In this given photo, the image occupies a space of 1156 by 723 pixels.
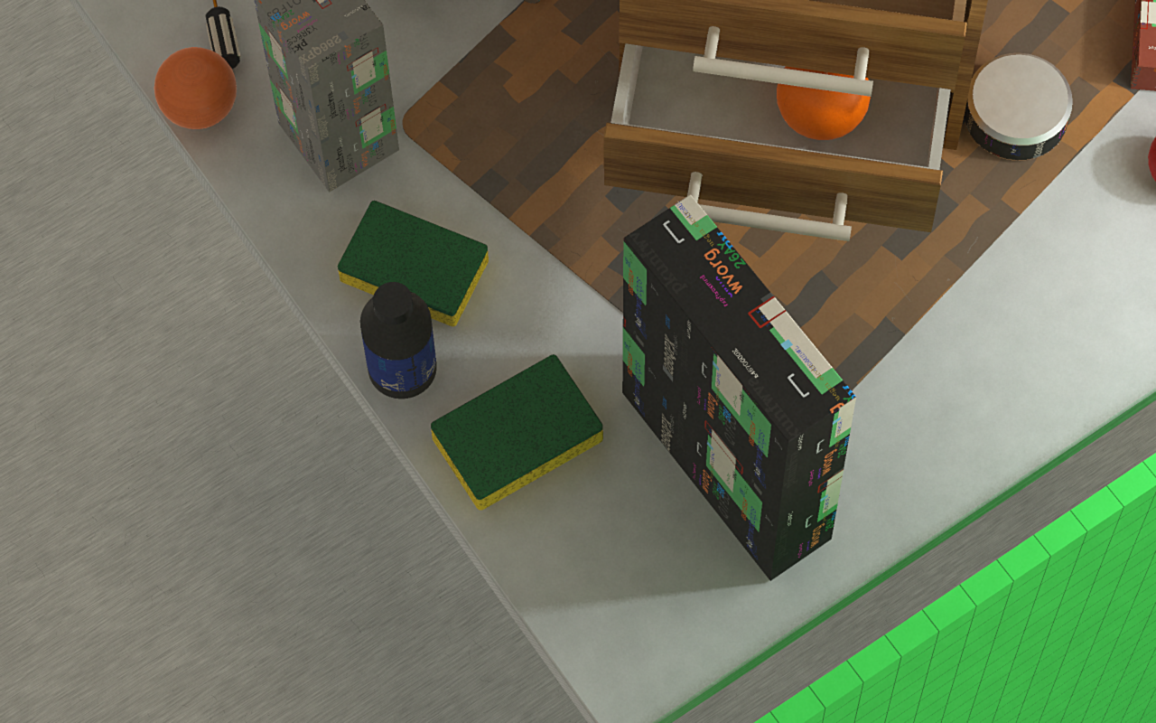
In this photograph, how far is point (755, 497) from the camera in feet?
7.84

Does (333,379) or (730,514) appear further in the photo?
(333,379)

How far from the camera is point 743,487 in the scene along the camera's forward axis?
240.1 cm

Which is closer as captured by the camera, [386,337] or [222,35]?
[386,337]

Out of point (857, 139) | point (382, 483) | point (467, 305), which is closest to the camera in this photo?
point (857, 139)

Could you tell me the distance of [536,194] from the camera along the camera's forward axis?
2.63 metres

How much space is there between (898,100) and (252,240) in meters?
0.54

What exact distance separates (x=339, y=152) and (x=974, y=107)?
51.3cm

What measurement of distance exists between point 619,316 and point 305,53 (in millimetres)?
338

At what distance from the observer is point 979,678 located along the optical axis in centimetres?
253.2

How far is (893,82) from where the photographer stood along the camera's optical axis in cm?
243.8

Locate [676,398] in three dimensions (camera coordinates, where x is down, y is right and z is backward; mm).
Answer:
(27, 74, -2421)

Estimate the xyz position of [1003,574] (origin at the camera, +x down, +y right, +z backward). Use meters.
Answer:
(0.154, 0.308, -2.338)

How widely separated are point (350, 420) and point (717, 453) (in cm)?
114.3

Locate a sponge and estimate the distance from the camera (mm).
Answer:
(517,432), 2512 mm

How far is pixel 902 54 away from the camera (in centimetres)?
229.7

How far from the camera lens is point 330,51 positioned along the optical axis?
2450mm

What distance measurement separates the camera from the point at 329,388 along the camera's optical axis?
3514mm
